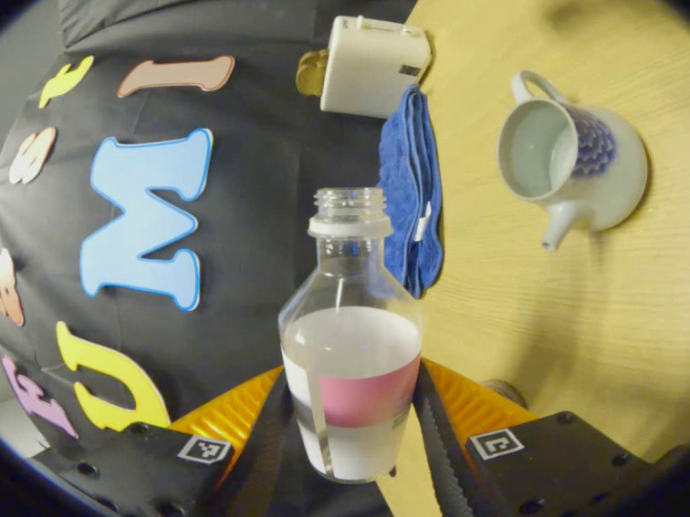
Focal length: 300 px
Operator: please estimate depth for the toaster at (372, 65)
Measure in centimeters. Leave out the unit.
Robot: 38.0
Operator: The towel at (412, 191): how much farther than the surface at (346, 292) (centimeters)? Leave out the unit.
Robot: 31.2
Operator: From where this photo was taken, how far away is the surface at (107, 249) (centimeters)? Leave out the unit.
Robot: 46.8
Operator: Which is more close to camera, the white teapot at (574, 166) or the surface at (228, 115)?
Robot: white teapot at (574, 166)
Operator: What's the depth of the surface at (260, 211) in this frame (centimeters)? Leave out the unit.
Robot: 52.7
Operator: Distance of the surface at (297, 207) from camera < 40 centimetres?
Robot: no
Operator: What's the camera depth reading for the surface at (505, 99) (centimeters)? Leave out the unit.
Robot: 23.7
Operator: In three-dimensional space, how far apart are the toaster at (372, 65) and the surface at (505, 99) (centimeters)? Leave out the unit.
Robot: 25.5
